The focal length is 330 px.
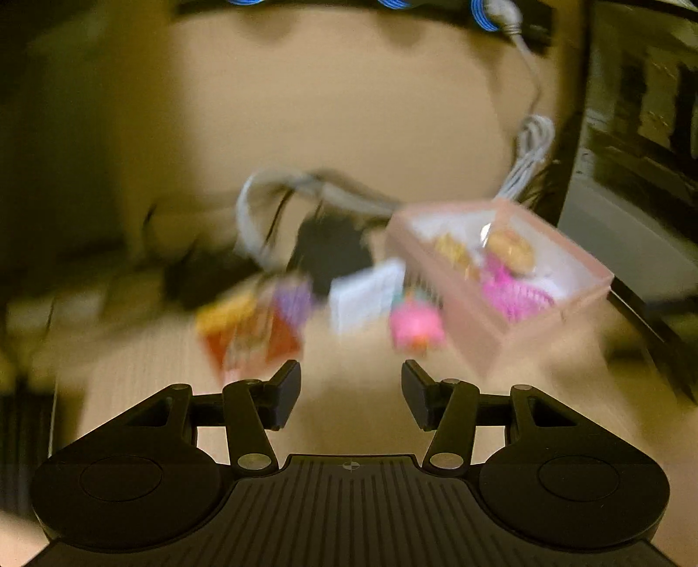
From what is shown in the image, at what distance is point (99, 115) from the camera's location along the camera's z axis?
0.240 m

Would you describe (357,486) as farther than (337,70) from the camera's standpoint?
No

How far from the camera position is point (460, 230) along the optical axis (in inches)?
16.36

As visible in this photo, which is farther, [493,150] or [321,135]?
[493,150]

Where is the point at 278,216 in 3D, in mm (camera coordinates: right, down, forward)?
(-88, -85, 390)

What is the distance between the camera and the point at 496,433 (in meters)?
0.225

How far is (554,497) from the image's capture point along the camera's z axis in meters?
0.044

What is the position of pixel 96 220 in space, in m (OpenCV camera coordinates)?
(-0.306, -0.080, 0.304)

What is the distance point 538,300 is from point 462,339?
0.354 ft

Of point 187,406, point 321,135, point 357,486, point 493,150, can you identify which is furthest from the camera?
point 493,150

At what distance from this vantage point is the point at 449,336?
12.08 inches

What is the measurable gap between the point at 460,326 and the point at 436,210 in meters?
0.160

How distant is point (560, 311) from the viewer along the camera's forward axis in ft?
0.836

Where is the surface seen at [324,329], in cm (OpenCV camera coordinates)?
(-2.6, 4.1, 31.7)

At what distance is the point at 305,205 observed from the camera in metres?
0.392

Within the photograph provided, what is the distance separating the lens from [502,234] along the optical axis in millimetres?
383

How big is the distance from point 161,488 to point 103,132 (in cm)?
37.2

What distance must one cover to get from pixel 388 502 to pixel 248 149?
0.360 meters

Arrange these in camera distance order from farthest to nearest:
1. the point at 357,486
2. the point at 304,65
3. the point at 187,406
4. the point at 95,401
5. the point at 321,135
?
the point at 321,135 → the point at 304,65 → the point at 95,401 → the point at 187,406 → the point at 357,486

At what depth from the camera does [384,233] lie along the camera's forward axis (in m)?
0.453

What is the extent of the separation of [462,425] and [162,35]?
390 millimetres

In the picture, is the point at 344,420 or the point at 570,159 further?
the point at 570,159

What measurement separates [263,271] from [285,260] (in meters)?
0.048
